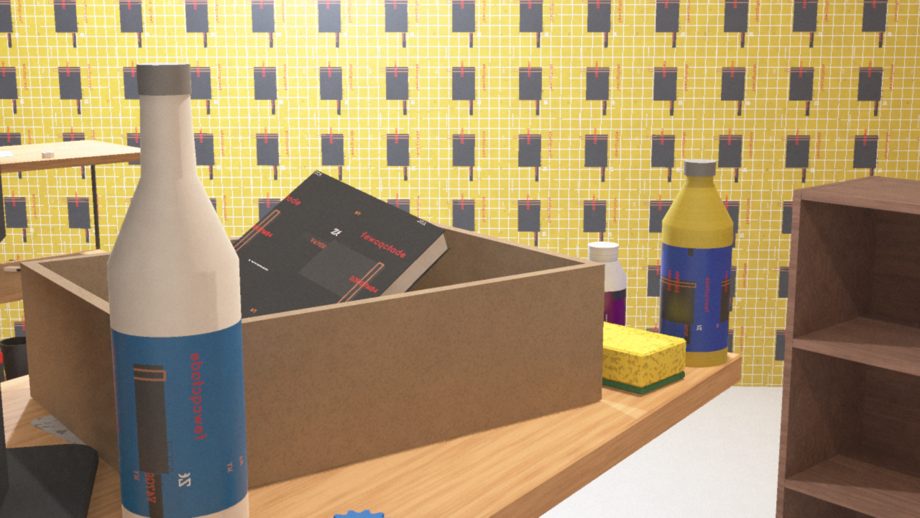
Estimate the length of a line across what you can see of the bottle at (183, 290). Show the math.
Physical size ≈ 7.4 cm
Opposite edges: (108, 294), (239, 288)
Size in pixels = √((239 − 108)² + (294 − 288)²) = 131 px
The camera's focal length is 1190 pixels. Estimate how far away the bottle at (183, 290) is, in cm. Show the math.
Depth = focal length × physical size / size in pixels = 1190 × 7.4 / 131 = 67.2 cm
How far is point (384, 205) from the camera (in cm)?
104.5
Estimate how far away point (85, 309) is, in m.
0.882
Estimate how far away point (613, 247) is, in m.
1.163
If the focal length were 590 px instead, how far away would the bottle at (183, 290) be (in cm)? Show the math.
Depth = focal length × physical size / size in pixels = 590 × 7.4 / 131 = 33.3 cm
